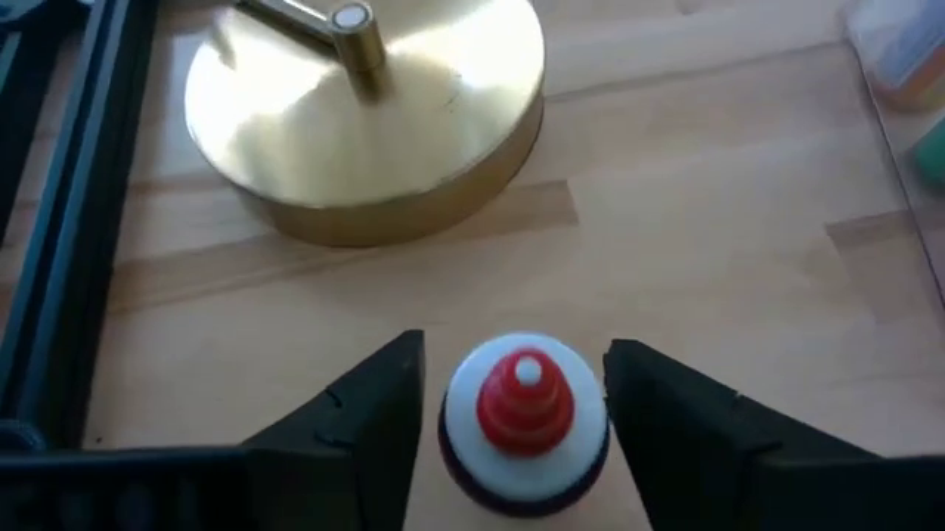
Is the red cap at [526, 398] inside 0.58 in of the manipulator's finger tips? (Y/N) N
